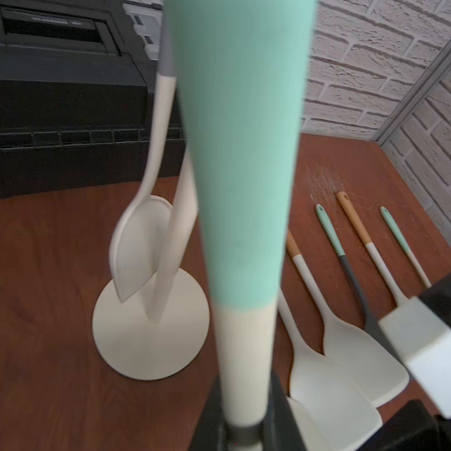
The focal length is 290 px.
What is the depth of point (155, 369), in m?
0.332
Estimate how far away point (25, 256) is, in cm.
35.2
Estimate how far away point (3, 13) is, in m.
0.310
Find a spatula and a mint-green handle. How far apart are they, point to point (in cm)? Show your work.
Spatula: pixel (353, 350), depth ≈ 41.1 cm
Mint-green handle: pixel (319, 208), depth ≈ 57.3 cm
Gap across the image ≈ 19.3 cm
Depth gap = 57.3 - 41.1 = 16.2 cm
Straight-line distance = sqrt(gap across the image^2 + depth gap^2) = sqrt(19.3^2 + 16.2^2) = 25.2 cm
